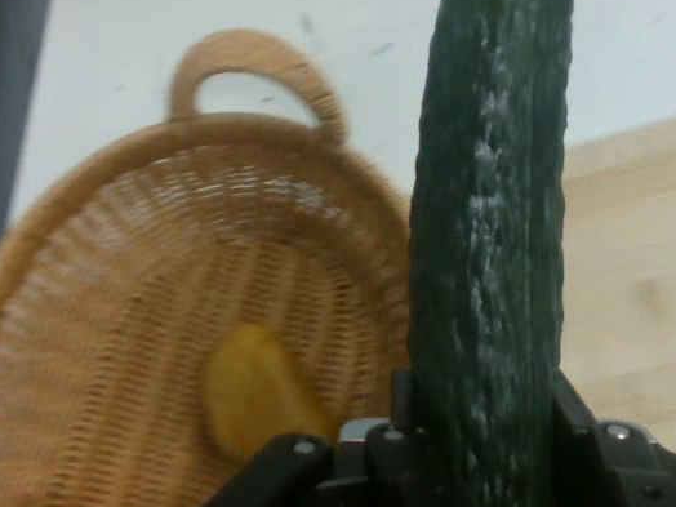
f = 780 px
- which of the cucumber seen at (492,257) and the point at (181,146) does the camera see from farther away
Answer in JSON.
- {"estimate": "point at (181,146)"}
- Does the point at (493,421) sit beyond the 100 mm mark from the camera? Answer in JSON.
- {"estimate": true}
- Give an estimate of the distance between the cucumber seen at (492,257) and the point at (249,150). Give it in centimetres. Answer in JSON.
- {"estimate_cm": 32.3}
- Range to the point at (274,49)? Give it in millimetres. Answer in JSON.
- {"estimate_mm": 396}
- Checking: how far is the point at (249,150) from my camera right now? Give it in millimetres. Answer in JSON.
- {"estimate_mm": 455}
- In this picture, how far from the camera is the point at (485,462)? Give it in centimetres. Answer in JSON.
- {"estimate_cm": 14.2}
